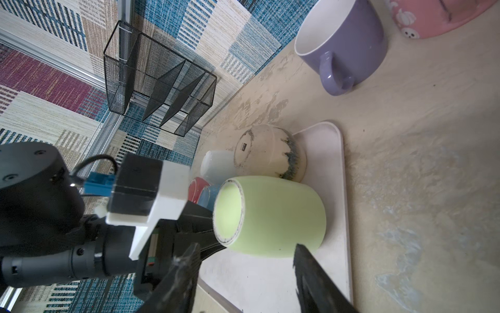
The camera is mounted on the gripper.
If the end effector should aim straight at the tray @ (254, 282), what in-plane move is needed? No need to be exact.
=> Correction is 1 cm to the right and 21 cm down.
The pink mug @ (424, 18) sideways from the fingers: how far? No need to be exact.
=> Around 17 cm to the right.
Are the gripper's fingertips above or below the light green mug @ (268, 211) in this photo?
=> In the photo, the gripper's fingertips are below the light green mug @ (268, 211).
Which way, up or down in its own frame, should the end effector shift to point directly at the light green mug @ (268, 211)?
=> To aim directly at the light green mug @ (268, 211), the end effector must shift, in its own frame, down.
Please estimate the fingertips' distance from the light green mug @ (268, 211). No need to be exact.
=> Around 7 cm to the light green mug @ (268, 211).
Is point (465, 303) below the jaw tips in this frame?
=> Yes.
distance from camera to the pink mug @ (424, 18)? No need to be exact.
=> It's 17 cm away.
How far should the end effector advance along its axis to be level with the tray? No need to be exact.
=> 11 cm.
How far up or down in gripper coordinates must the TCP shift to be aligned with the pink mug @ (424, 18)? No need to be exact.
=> In the end effector's frame, the vertical correction needed to align with the pink mug @ (424, 18) is 12 cm up.
